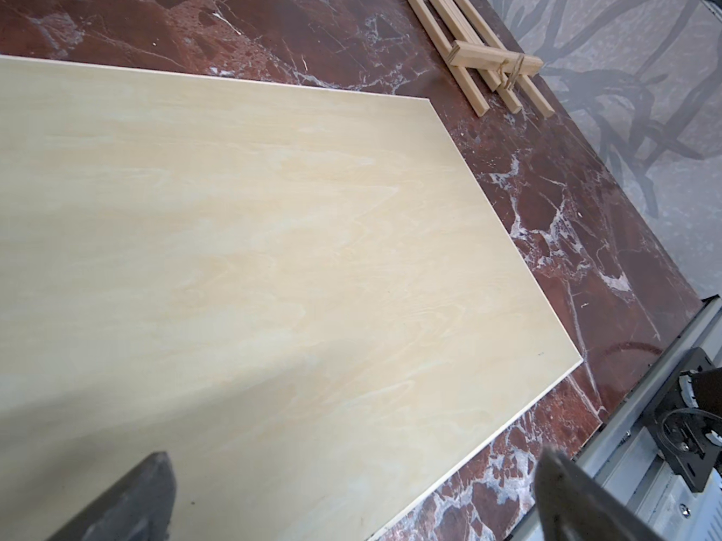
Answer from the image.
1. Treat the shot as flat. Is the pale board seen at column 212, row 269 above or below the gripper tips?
above
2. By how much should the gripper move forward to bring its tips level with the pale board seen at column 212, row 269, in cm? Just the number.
11.9
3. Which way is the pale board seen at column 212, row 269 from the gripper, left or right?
left
